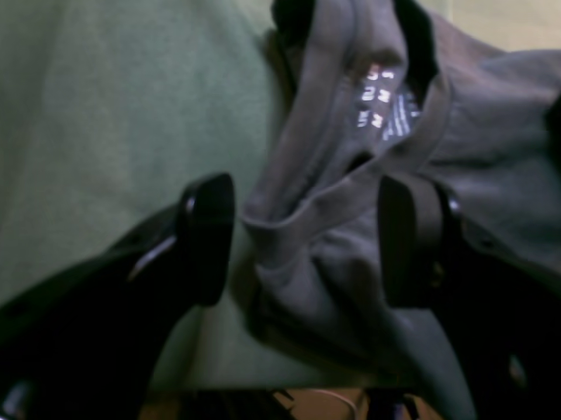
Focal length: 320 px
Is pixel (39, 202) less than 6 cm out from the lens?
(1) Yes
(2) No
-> 2
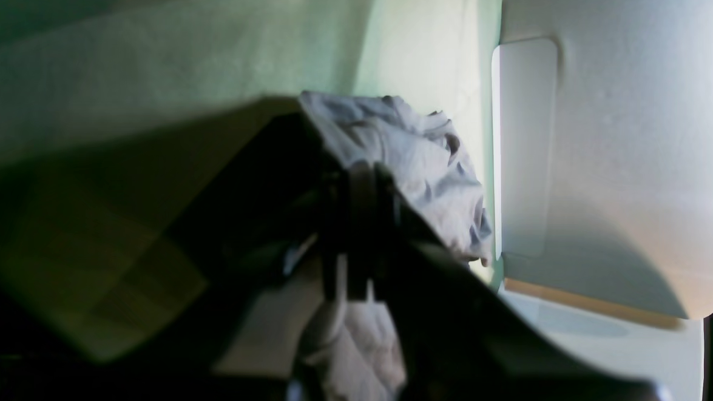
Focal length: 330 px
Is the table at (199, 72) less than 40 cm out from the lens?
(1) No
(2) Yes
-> 2
